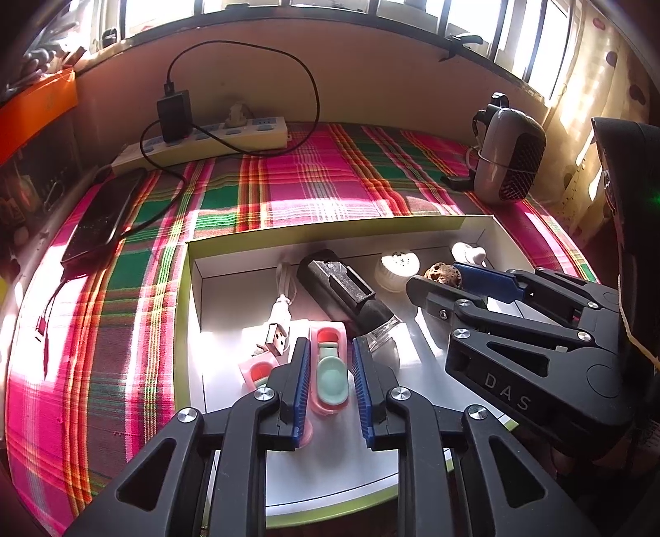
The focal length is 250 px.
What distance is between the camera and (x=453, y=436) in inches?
2.38

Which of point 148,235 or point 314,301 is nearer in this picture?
point 314,301

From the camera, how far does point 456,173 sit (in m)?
0.322

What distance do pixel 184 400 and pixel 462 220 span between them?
0.218 meters

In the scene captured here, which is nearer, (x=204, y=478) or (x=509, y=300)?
(x=204, y=478)

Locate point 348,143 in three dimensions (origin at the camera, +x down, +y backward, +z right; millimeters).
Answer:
(-199, -331, 27)

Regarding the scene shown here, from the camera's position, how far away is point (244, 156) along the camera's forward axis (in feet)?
0.900

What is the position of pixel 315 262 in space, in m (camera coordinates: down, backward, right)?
(-0.010, -0.149, -0.008)

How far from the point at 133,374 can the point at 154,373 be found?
0.052 ft

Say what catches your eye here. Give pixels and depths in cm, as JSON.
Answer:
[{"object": "USB plug", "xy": [277, 339], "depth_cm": 12.3}]

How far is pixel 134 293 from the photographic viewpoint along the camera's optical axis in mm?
145

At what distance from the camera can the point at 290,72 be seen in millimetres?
302

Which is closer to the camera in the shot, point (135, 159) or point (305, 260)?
point (305, 260)

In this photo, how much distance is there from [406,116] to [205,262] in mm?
453

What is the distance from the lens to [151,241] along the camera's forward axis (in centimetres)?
17.6

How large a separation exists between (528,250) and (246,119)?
40.2cm

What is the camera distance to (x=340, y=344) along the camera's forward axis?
12.0 cm

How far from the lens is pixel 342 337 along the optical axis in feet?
0.404
